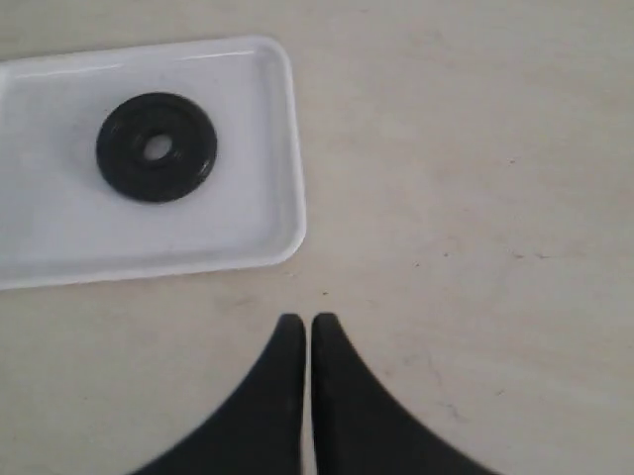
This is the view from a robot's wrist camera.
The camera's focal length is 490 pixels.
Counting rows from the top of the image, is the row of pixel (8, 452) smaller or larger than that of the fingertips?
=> Larger
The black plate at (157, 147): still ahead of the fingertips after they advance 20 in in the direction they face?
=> No
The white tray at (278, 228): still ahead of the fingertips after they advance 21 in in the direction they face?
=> No
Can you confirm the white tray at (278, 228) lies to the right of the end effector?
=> No
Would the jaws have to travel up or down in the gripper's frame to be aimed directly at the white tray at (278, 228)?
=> Down
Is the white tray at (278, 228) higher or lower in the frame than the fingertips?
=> Higher
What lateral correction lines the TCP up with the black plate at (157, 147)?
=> Left by 120 mm
